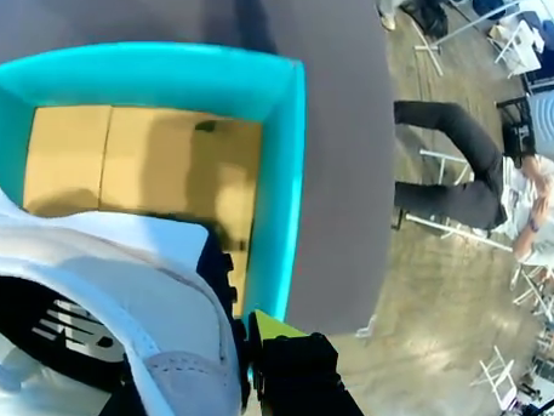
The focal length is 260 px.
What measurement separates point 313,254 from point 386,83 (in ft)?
1.106

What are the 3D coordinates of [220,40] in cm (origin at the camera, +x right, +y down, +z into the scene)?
(-7.5, -25.5, 32.3)

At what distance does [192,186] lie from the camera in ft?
1.042

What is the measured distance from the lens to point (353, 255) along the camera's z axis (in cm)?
39.7

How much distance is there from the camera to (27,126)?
9.02 inches

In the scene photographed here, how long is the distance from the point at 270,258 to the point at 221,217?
112mm

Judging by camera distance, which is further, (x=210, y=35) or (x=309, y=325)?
(x=309, y=325)

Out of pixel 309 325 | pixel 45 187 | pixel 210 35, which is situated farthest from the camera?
pixel 309 325

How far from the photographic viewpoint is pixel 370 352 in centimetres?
139.4

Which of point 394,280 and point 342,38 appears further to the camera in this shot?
point 394,280

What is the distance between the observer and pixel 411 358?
154.1 centimetres

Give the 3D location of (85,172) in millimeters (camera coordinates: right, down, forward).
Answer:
(-255, -50, 274)

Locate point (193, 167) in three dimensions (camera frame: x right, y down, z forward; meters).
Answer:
(-0.107, -0.053, 0.317)

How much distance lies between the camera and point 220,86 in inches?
9.80

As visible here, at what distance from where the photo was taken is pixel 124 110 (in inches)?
11.30

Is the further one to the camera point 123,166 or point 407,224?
point 407,224

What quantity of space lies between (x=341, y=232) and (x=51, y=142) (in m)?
0.459

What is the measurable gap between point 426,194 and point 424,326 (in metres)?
1.221

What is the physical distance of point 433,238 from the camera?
4.917ft

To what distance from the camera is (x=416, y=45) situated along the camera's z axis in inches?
56.68

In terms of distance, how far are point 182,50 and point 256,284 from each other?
0.258m

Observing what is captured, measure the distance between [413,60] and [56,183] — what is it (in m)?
2.029

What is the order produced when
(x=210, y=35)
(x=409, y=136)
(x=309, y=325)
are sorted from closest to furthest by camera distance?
1. (x=210, y=35)
2. (x=309, y=325)
3. (x=409, y=136)
